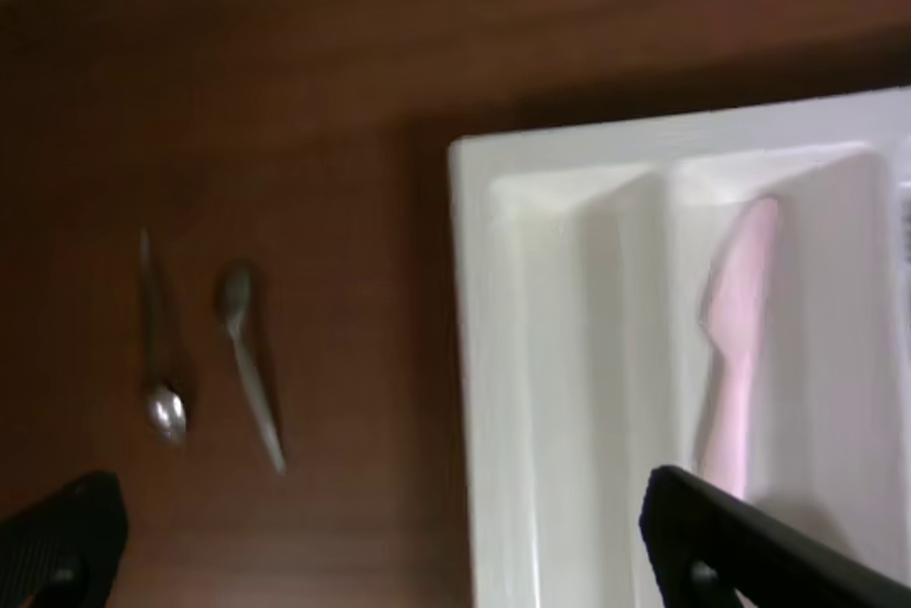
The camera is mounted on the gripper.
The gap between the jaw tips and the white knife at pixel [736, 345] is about 0.252 m.
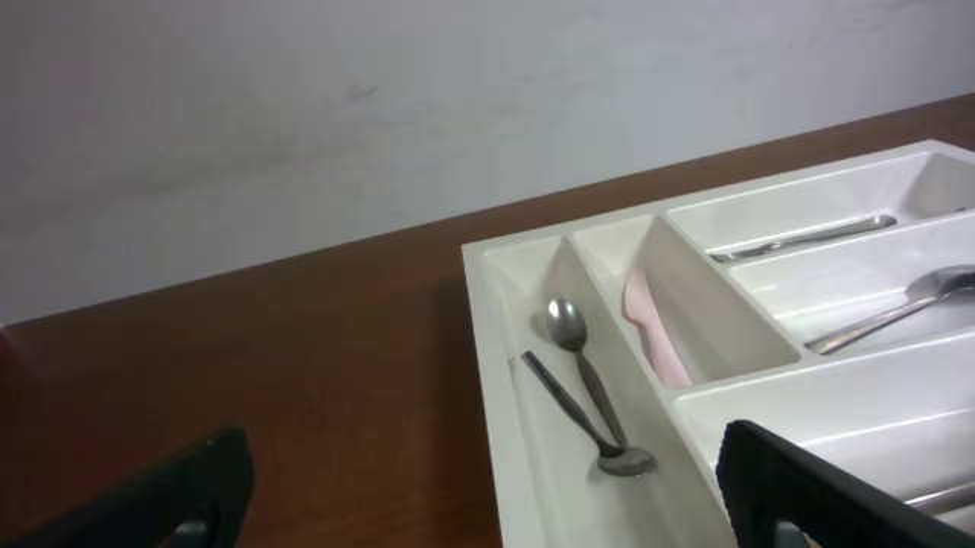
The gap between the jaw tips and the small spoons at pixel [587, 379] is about 0.260 m.
